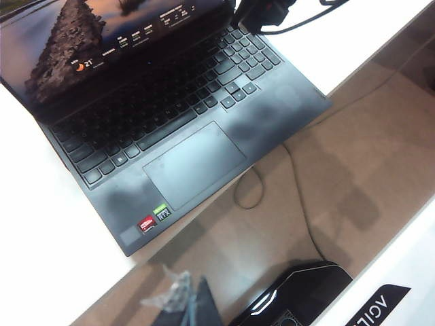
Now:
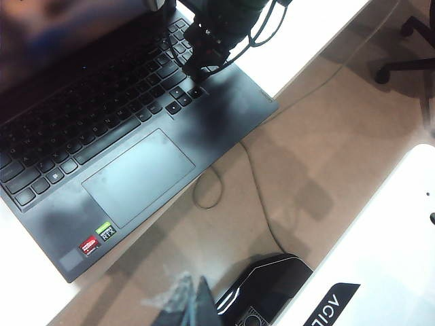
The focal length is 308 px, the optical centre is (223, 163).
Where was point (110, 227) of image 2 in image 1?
[166, 209]
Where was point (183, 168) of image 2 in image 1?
[235, 159]
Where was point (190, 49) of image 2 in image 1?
[247, 47]
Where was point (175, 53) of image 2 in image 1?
[232, 51]
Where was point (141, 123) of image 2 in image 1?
[197, 115]
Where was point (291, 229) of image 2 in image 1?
[332, 236]
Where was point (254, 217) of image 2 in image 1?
[294, 221]
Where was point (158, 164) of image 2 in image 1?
[212, 154]
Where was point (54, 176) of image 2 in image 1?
[119, 159]
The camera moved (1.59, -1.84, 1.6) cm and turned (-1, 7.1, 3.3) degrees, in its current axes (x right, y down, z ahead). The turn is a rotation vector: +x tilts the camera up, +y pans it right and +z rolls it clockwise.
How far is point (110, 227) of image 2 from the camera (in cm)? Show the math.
Match in image 1: (166, 209)
Lens distortion: small
Corrected for the turn = (166, 209) rotated by (1, -7.1, -3.3) degrees = (128, 209)
Disparity in x = 128 - 110 = 18 px
Pixels from centre = 128 - 223 = -95 px
Depth = (focal length × move right - pixels from centre × move ahead) / disparity = (308 × 1.59 - (-95) × 1.6) / 18 = (489.72 - (-152)) / 18 = 641.72 / 18 = 35.7 cm
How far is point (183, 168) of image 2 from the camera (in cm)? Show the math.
Match in image 1: (235, 159)
Lens distortion: small
Corrected for the turn = (235, 159) rotated by (1, -7.1, -3.3) degrees = (196, 154)
Disparity in y = 154 - 168 = -14 px
Pixels from centre = 154 - 163 = -9 px
Depth = (focal length × move down - pixels from centre × move ahead) / disparity = (308 × (-1.84) - (-9) × 1.6) / (-14) = (-566.72 - (-14.4)) / (-14) = -552.32 / (-14) = 39.5 cm
